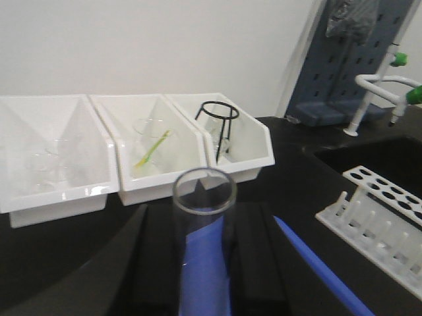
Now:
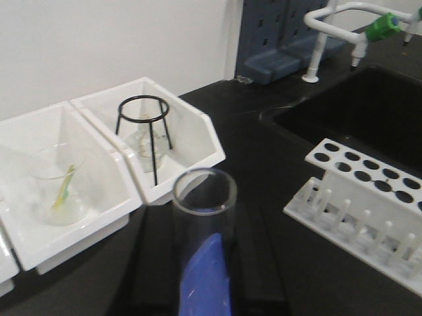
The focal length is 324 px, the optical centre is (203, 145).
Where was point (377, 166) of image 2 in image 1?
[401, 193]
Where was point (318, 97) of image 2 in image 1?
[355, 148]
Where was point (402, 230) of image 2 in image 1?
[416, 243]
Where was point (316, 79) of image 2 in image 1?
[356, 134]
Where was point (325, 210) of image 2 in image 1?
[350, 224]
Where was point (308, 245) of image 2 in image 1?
[333, 245]
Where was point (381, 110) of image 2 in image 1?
[410, 178]
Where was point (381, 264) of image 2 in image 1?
[393, 271]
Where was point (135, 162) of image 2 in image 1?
[209, 142]
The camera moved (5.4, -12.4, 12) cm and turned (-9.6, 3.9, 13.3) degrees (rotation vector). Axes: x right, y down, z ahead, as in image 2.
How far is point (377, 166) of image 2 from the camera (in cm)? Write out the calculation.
Match in image 1: (401, 193)
Lens distortion: small
Corrected for the turn = (401, 193) rotated by (9.6, -3.9, -13.3) degrees = (371, 96)
Parallax in y = 96 - 166 = -70 px
Pixels from centre = 96 - 145 = -49 px
Depth = (focal length × move down - pixels from centre × move ahead) / parallax = (324 × (-12.4) - (-49) × 12) / (-70) = (-4017.6 - (-588)) / (-70) = -3429.6 / (-70) = 49.0 cm
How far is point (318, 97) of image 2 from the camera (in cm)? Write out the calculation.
Match in image 1: (355, 148)
Lens distortion: small
Corrected for the turn = (355, 148) rotated by (9.6, -3.9, -13.3) degrees = (322, 62)
Parallax in y = 62 - 97 = -35 px
Pixels from centre = 62 - 145 = -83 px
Depth = (focal length × move down - pixels from centre × move ahead) / parallax = (324 × (-12.4) - (-83) × 12) / (-35) = (-4017.6 - (-996)) / (-35) = -3021.6 / (-35) = 86.3 cm
